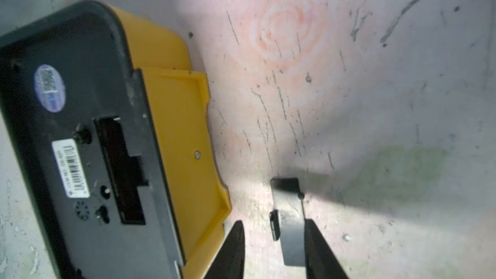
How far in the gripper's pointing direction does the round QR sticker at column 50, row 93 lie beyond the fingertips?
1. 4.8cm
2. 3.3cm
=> 2. 3.3cm
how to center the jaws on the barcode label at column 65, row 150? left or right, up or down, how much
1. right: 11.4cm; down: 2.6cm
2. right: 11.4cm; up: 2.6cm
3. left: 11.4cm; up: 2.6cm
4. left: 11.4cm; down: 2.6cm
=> 3. left: 11.4cm; up: 2.6cm
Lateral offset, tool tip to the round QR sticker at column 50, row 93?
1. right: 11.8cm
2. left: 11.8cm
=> 2. left: 11.8cm
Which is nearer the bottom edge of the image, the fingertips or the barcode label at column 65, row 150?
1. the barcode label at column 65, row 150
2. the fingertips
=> 2. the fingertips
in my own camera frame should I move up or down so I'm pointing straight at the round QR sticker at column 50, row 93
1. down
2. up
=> 2. up
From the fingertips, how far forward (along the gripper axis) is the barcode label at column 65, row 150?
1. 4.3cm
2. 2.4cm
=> 2. 2.4cm
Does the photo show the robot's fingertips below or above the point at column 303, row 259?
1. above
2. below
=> 1. above
